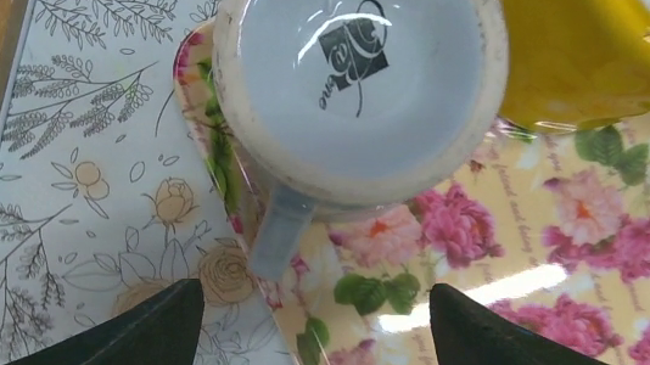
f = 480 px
Operator check: the yellow mug left or right of TCP? right
How deep is the yellow mug relative to the fingertips, in the gripper's pointing direction (millimetres)? 37 mm
